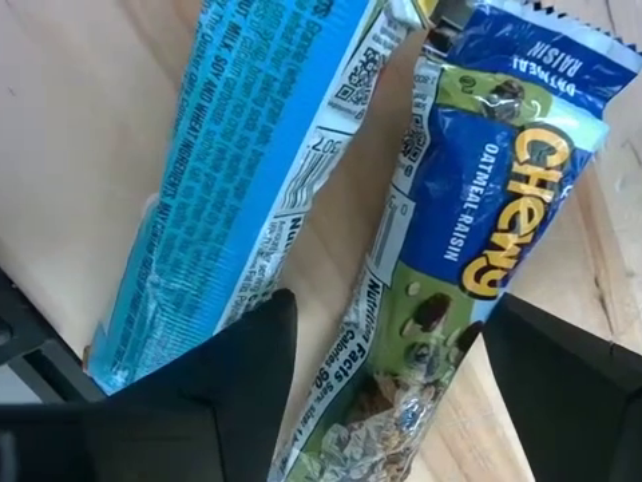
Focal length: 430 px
- In terms of distance to the camera, which is greater: the spot at (348, 429) or the spot at (538, 129)?
- The spot at (348, 429).
- depth of the spot at (264, 425)
(Unit: m) Roughly is fine.
- 0.08m.
- Tell me the distance between the camera and the spot at (166, 272). (Unit: m) Roughly is fine.
- 0.09m.
- The spot at (163, 102) closer than 0.2m to the lens?
- Yep.
